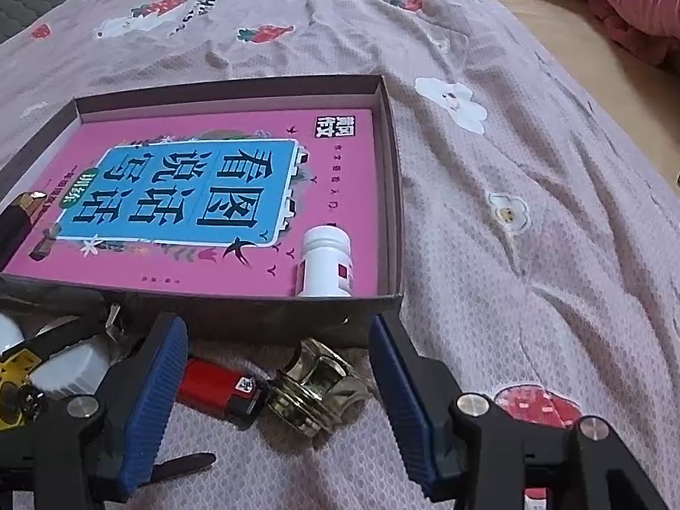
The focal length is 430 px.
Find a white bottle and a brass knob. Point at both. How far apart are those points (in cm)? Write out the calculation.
White bottle: at (326, 260), depth ≈ 19.9 cm
Brass knob: at (316, 388), depth ≈ 16.0 cm
Difference in the image plane ≈ 4.8 cm
Depth difference = 19.9 − 16.0 = 3.9 cm
Straight-line distance = √(difference in the image plane² + depth difference²) = √(4.8² + 3.9²) = 6.2 cm
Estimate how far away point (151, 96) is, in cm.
38.4
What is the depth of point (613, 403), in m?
0.152
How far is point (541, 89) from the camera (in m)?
0.348
